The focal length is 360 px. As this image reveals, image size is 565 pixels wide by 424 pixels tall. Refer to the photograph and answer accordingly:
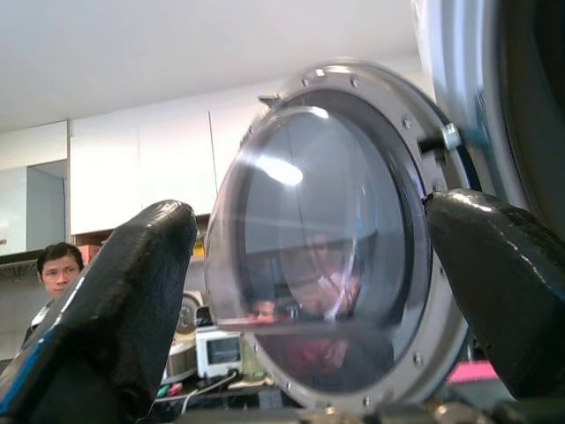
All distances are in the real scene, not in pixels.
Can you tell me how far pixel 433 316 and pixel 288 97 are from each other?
0.328 meters

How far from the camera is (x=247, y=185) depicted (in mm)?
571

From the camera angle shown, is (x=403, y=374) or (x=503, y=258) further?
(x=403, y=374)

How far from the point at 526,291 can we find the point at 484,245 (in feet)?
0.043

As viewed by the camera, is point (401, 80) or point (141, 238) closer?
point (141, 238)

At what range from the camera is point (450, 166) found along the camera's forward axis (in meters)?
0.306

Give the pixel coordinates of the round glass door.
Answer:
(327, 248)

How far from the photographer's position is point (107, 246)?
0.229 ft

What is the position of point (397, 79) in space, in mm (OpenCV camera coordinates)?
(119, -132, 366)

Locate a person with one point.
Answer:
[57, 266]

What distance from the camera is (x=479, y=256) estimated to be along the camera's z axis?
0.254 ft

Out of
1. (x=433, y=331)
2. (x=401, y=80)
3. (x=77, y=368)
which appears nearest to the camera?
(x=77, y=368)

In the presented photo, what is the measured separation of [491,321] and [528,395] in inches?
0.57

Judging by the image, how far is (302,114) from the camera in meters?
0.470

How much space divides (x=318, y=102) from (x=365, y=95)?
76 millimetres

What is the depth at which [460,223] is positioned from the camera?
0.084 metres

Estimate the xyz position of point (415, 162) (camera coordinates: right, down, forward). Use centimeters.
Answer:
(12.3, -4.3, 33.0)

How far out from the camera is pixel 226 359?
4.597 ft

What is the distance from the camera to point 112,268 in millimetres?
64
